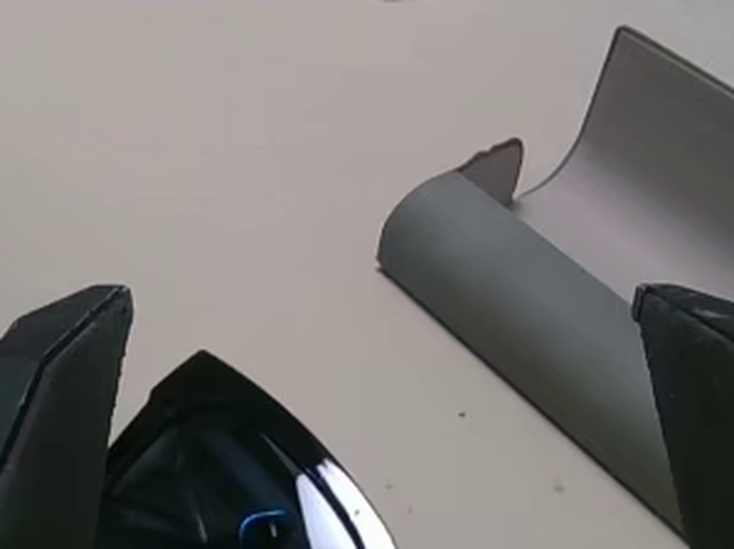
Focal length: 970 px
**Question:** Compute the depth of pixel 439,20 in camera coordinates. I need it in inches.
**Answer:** Somewhere near 14.4 in.

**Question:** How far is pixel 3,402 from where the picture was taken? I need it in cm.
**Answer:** It's 9.3 cm away.

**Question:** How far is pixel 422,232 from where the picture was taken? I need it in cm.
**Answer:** Its depth is about 24.3 cm.

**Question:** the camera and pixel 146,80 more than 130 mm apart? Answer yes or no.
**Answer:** Yes.

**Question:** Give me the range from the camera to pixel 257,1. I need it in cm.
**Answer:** Roughly 34.5 cm from the viewpoint.

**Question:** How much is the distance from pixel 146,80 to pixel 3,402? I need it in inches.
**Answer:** roughly 8.4 in

